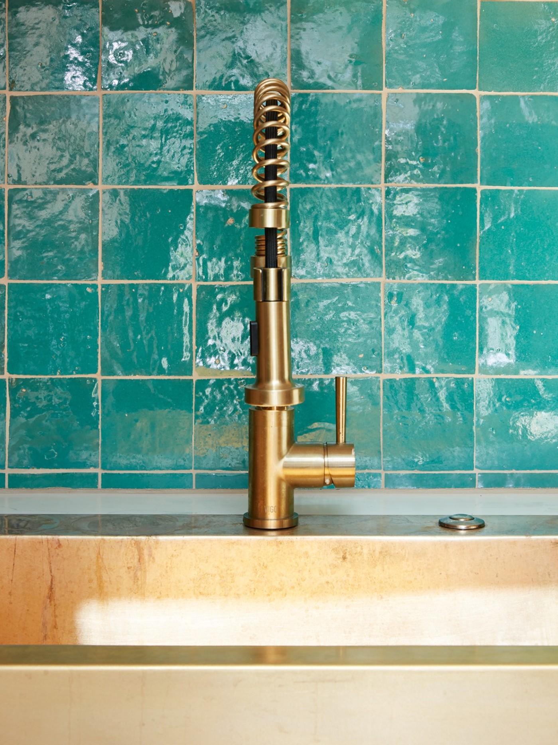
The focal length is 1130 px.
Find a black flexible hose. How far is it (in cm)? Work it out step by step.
Location: (271, 189)
Opposite edges: (271, 100), (271, 267)
Span in pixels = 267 − 100 = 167 px
True span ≈ 16.0 cm
Depth = focal length × true span ÷ span in pixels = 1130 × 16.0 ÷ 167 = 108.3 cm
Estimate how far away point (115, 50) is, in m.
1.229
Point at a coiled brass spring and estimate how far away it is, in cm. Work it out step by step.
Location: (281, 121)
Opposite edges: (271, 77), (278, 255)
Span in pixels = √((278 − 271)² + (255 − 77)²) = 178 px
True span ≈ 16.9 cm
Depth = focal length × true span ÷ span in pixels = 1130 × 16.9 ÷ 178 = 107.3 cm
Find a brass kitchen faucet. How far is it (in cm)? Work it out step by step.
Location: (274, 343)
Opposite edges: (266, 82), (292, 525)
Span in pixels = √((292 − 266)² + (525 − 82)²) = 444 px
True span ≈ 42.7 cm
Depth = focal length × true span ÷ span in pixels = 1130 × 42.7 ÷ 444 = 108.7 cm
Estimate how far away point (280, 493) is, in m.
1.088
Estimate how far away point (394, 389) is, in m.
1.244
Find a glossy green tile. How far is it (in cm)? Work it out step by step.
Location: (336, 232)
Opposite edges: (290, 194), (381, 271)
Span in pixels = √((381 − 290)² + (271 − 194)²) = 119 px
True span ≈ 13.1 cm
Depth = focal length × true span ÷ span in pixels = 1130 × 13.1 ÷ 119 = 124.4 cm
